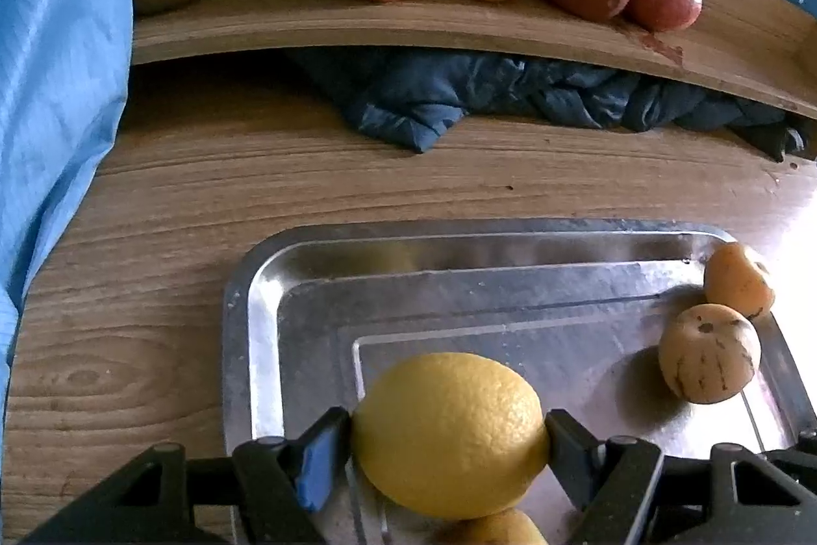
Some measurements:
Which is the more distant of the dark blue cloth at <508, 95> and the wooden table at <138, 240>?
The dark blue cloth.
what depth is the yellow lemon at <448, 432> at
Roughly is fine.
13 centimeters.
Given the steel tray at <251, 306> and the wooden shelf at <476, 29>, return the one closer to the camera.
The steel tray.
